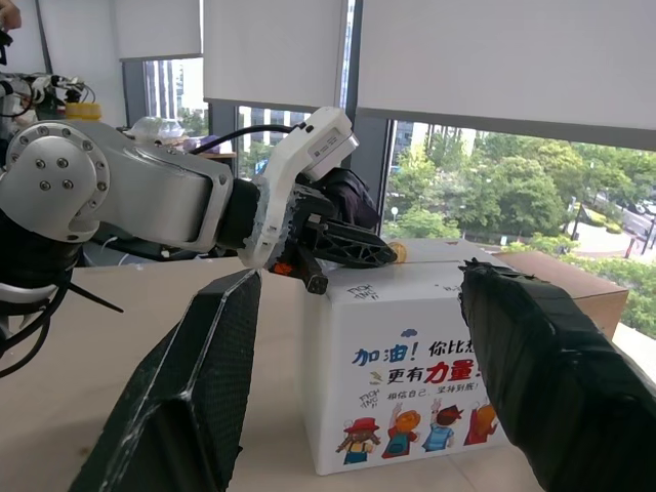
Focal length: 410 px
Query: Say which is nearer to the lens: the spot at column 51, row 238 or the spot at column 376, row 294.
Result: the spot at column 51, row 238
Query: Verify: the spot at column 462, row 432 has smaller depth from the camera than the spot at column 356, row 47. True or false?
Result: true
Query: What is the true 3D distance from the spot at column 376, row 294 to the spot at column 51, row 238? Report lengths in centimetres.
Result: ~19.5 centimetres
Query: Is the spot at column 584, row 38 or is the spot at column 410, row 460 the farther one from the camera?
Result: the spot at column 584, row 38
